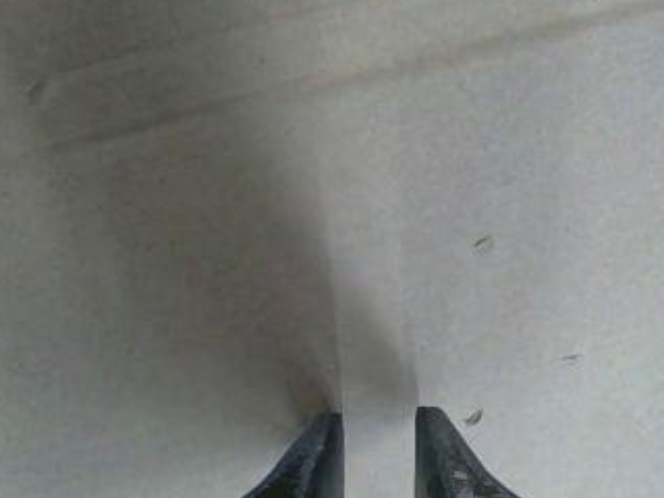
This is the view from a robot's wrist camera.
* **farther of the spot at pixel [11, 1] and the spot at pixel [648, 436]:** The spot at pixel [648, 436]
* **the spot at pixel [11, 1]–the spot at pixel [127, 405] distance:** 6 centimeters
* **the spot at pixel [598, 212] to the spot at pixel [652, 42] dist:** 3 centimeters
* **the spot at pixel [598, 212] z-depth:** 14 centimeters
